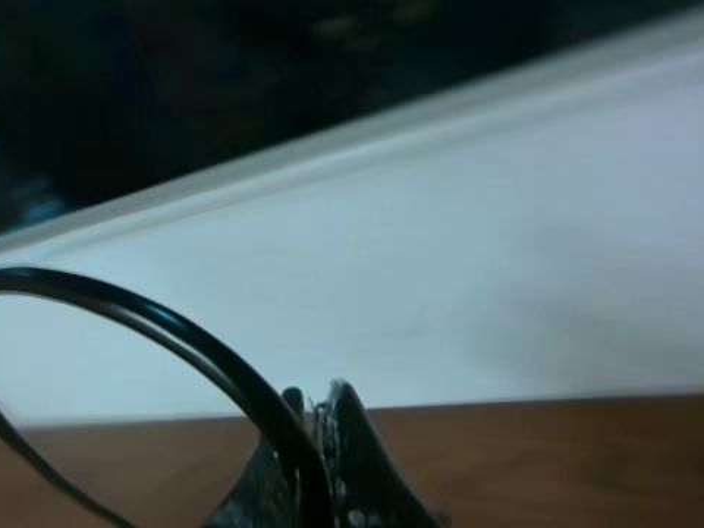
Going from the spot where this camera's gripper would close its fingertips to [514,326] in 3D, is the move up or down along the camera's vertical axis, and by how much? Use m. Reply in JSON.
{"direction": "down", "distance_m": 0.031}

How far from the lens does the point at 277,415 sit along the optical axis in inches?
3.03

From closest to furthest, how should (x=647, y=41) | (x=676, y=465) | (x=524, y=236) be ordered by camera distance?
(x=647, y=41)
(x=524, y=236)
(x=676, y=465)

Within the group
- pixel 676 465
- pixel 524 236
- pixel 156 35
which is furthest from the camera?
pixel 156 35

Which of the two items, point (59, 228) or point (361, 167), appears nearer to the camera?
point (361, 167)

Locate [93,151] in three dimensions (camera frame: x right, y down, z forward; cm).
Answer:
(-37.8, -16.4, 66.0)

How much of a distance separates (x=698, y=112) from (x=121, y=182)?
0.679 meters

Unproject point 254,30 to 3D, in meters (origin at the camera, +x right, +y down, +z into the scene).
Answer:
(-0.114, -0.272, 0.541)

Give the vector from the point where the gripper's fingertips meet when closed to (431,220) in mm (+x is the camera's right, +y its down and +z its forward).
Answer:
(82, -75, 357)

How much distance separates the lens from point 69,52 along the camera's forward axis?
1.901 ft

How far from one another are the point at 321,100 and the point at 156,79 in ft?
0.715

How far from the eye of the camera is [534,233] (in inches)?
17.57

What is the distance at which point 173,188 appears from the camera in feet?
1.650

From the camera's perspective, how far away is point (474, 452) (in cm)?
56.8

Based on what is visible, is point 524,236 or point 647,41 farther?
point 524,236

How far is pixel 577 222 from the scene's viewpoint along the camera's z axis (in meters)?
0.434

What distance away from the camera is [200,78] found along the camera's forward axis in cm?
57.9

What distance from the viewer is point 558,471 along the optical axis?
0.524 m

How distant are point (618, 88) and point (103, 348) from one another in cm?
67.8

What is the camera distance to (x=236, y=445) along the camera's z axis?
69.1 centimetres

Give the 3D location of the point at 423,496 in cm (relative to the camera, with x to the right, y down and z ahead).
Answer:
(8.0, 26.4, 54.9)

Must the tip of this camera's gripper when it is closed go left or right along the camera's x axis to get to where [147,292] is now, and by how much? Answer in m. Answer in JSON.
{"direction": "left", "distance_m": 0.244}

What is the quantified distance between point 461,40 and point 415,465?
1.593ft

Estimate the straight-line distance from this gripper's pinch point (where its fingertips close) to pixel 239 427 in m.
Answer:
0.677

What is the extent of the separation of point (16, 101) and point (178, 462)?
1.902ft

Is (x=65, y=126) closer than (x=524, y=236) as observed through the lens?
No

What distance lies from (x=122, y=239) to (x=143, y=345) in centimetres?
19.1
